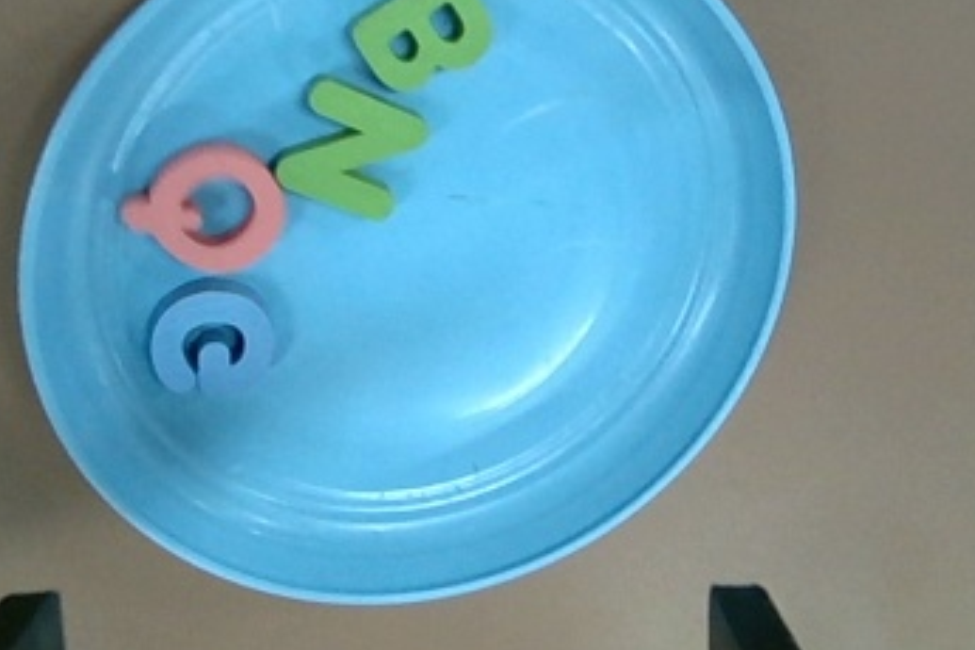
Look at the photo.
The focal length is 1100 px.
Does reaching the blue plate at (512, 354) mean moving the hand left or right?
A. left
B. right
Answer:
B
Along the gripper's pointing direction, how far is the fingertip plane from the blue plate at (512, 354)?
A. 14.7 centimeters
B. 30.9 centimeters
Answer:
A
